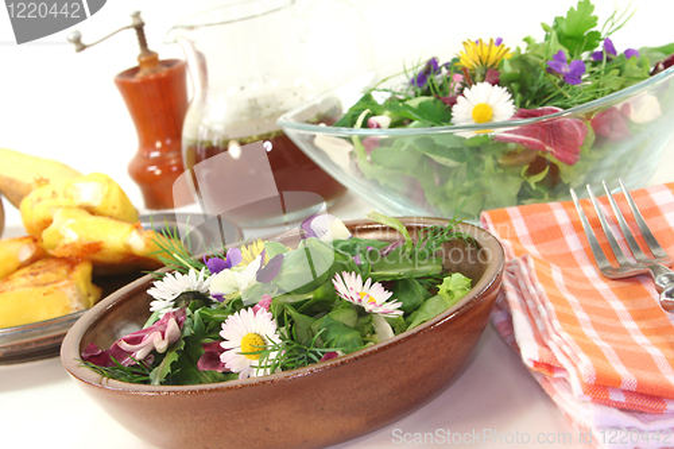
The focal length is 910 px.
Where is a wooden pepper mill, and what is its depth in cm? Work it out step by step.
Location: (154, 120)
Edge pixels: (134, 12), (171, 208)
Apparent size = sqrt((171 - 134)^2 + (208 - 12)^2) = 199 px
True size: about 15.4 cm
Distance from the camera = focal length * true size / apparent size = 910 * 15.4 / 199 = 70.4 cm
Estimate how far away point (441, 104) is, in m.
0.523
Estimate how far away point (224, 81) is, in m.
0.594
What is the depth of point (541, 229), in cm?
43.5
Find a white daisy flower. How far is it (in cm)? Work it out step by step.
Location: (365, 294)
Edge pixels: (334, 278), (402, 313)
Apparent size = sqrt((402 - 334)^2 + (313 - 278)^2) = 76 px
True size: about 2.9 cm
Distance from the camera = focal length * true size / apparent size = 910 * 2.9 / 76 = 34.7 cm
